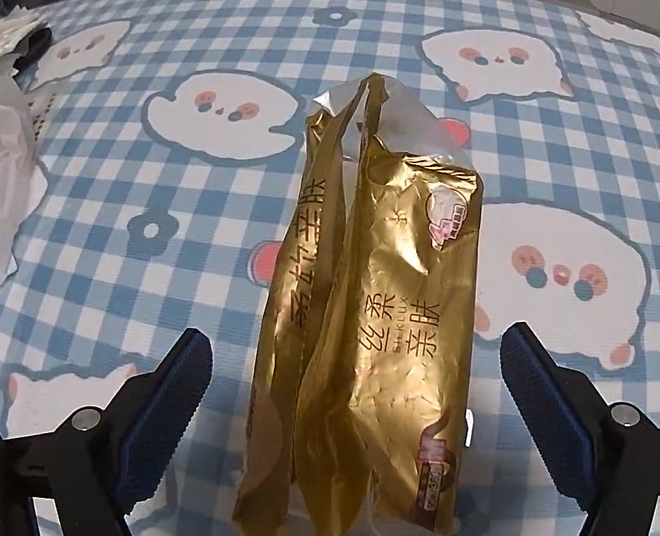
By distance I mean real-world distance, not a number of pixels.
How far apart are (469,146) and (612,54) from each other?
0.588 ft

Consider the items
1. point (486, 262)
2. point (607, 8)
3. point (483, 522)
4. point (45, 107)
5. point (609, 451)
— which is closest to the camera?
point (609, 451)

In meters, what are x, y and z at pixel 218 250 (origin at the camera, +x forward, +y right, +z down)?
(0.191, -0.052, -0.007)

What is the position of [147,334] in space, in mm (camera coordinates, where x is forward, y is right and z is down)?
(175, -82, 31)

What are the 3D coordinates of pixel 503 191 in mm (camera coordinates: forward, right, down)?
(194, 86, -37)

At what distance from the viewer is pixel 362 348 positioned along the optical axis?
152mm

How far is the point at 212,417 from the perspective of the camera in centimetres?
15.9

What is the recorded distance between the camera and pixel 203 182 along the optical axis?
20.8 centimetres

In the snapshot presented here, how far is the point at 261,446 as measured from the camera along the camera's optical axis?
0.084 meters

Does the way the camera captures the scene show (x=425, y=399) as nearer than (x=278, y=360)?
No

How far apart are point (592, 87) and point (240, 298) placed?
0.848 feet

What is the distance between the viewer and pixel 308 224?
0.339ft

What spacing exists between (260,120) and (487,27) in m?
0.182

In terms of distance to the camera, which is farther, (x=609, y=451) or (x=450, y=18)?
(x=450, y=18)

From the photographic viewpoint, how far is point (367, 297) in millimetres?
160

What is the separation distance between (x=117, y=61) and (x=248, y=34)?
0.354 ft

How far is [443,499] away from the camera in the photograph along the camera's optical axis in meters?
0.127

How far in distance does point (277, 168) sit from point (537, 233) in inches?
5.25

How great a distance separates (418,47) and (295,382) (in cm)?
24.0

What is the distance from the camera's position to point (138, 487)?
0.223ft

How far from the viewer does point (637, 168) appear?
0.641ft

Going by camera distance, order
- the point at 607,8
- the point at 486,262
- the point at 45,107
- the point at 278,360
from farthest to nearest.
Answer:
the point at 607,8, the point at 45,107, the point at 486,262, the point at 278,360

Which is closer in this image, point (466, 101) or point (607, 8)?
point (466, 101)
